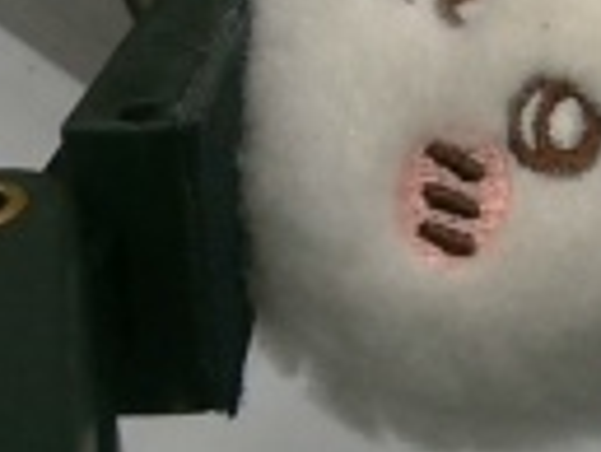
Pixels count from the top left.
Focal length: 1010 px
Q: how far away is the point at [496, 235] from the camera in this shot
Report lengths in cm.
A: Depth: 8.9 centimetres.
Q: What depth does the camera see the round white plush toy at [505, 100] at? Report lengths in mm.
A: The depth is 88 millimetres.
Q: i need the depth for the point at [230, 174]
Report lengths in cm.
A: Approximately 9.1 centimetres.
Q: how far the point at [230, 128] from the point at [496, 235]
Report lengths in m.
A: Close to 0.025 metres.
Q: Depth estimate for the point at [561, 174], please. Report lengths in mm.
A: Estimated at 88 millimetres.
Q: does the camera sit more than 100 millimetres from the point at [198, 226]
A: no
